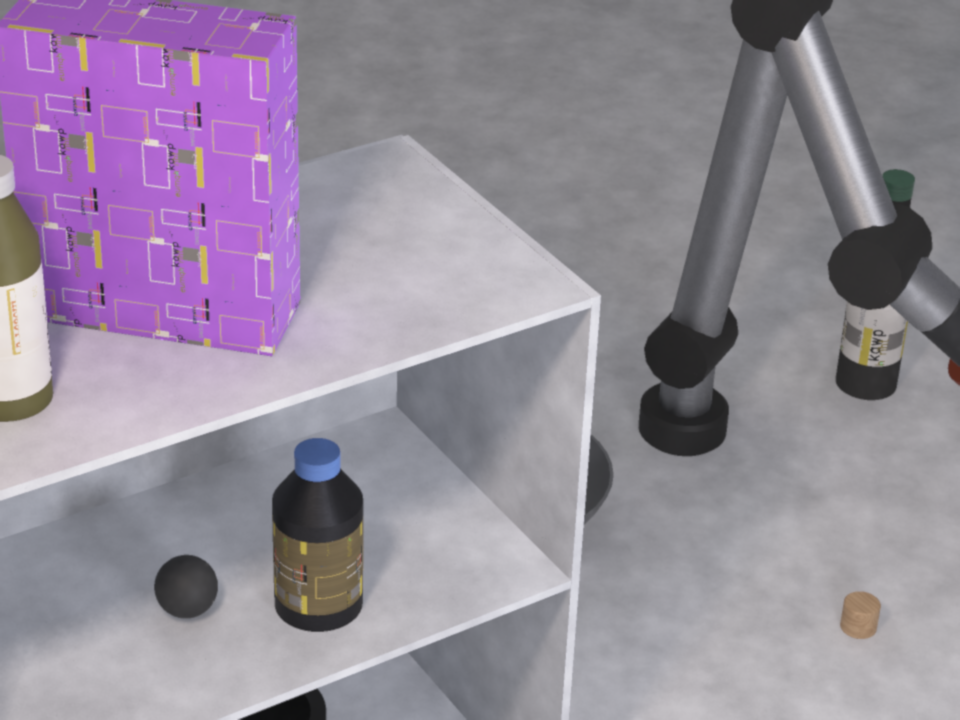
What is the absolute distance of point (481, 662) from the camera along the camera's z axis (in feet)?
5.681

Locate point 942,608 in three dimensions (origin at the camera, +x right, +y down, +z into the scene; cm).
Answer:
(39.6, 21.3, 192.7)

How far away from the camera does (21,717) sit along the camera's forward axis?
143.9cm

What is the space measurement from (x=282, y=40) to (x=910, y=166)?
1412 millimetres

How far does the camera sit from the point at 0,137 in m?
2.545

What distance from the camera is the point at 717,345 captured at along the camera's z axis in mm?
2041

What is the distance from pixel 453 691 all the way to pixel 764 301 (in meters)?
0.692

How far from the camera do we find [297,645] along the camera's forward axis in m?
1.503

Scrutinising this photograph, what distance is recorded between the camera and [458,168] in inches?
99.28

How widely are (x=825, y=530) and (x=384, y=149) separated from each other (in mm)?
641

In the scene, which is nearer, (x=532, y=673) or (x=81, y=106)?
(x=81, y=106)

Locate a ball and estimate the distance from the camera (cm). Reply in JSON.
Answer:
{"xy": [186, 586], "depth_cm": 149.5}

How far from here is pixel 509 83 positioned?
2694 millimetres

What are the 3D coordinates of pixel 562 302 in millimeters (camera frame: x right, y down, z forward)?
(52, -37, 1430)

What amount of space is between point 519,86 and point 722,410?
723 millimetres

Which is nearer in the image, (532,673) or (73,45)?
(73,45)

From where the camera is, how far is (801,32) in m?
1.816

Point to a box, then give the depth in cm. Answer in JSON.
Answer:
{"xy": [158, 165], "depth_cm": 130.9}

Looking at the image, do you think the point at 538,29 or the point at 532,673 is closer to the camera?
the point at 532,673
